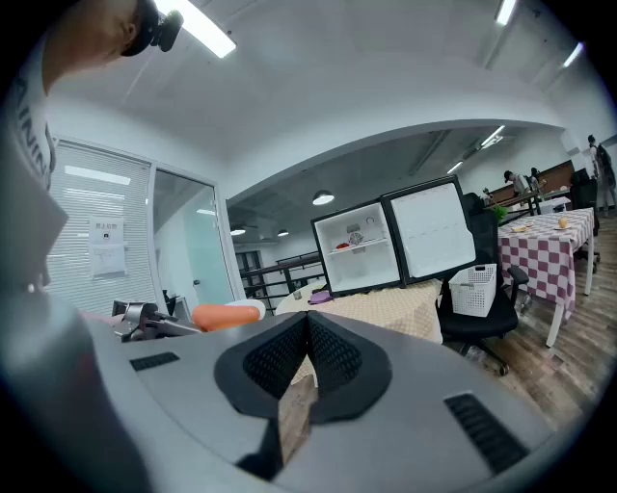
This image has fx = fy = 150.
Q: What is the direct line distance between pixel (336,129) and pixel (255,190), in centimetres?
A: 132.7 centimetres
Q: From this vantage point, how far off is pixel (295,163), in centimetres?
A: 160.3 centimetres
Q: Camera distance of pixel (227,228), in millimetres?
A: 1859 millimetres
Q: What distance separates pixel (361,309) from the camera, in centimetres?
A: 56.7 centimetres
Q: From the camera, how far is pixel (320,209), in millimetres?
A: 4244 millimetres
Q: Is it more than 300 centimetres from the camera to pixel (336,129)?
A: no
